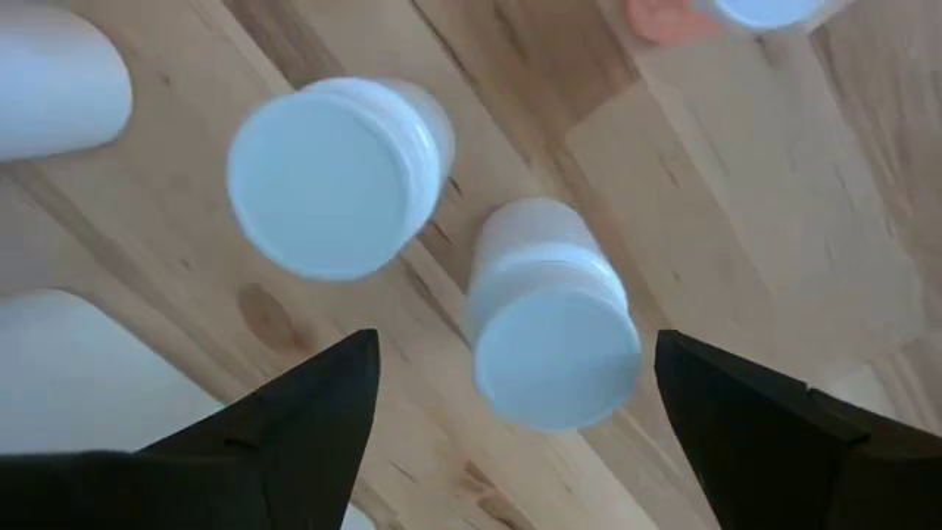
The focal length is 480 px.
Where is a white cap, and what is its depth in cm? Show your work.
Location: (334, 175)
Opposite edges: (303, 92), (367, 272)
Span in the image = √((367 − 303)² + (272 − 92)²) = 191 px
Actual span ≈ 3.4 cm
Distance from the camera = focal length × actual span / span in the image = 480 × 3.4 / 191 = 8.5 cm
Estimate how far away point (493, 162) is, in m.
0.154
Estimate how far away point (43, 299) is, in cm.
16.8
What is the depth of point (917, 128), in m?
0.147
